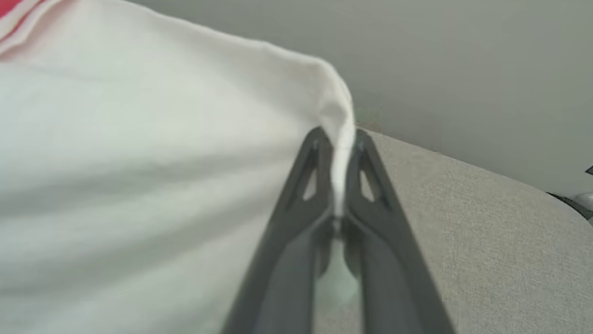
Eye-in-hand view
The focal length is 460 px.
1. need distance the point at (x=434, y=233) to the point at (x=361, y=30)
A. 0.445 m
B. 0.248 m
B.
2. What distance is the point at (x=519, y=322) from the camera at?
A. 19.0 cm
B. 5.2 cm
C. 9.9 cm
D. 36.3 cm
D.
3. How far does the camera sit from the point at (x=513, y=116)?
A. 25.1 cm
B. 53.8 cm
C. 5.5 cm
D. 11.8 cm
B.
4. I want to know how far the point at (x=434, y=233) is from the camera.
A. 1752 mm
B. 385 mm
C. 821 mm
B.
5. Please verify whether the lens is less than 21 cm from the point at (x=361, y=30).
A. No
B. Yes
A.
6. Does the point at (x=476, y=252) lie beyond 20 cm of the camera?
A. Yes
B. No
A.
